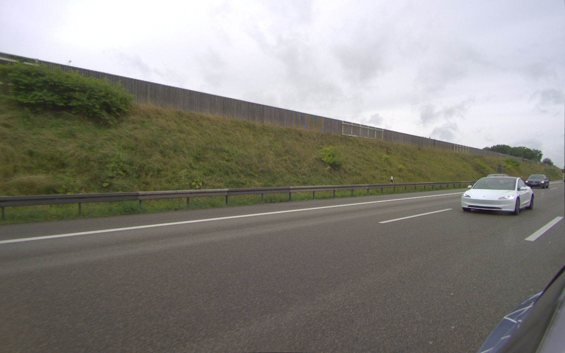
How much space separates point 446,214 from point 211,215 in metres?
8.57

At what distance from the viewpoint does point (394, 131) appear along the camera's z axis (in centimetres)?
4868

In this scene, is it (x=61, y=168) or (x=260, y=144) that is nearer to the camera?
(x=61, y=168)

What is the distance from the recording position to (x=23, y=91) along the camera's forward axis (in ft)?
52.7

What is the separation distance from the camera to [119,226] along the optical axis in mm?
8048

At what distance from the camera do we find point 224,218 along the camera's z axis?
961 cm

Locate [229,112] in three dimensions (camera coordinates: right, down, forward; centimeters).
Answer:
(-475, -565, 2813)

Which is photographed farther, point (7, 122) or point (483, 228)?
point (7, 122)

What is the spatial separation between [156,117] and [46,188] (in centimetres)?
1040

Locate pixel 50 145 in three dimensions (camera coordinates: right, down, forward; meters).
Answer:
(-11.42, -1.34, 14.59)

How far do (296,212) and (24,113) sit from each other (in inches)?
625

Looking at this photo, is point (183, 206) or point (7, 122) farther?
point (7, 122)

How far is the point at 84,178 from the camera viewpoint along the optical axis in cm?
1353

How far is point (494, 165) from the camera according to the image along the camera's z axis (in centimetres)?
6876

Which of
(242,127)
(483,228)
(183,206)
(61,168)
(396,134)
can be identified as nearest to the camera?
(483,228)

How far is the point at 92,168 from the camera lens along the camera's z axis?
14.5 metres

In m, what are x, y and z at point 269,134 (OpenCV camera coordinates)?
(-0.85, -3.57, 28.12)

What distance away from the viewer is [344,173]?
1078 inches

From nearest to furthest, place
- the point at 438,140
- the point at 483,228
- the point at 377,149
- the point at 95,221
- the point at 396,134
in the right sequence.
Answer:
the point at 483,228, the point at 95,221, the point at 377,149, the point at 396,134, the point at 438,140

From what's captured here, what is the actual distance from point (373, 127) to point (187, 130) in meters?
30.9

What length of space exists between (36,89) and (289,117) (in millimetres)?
22378

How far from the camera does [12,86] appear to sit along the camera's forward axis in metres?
16.7

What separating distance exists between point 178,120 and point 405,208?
17027 mm
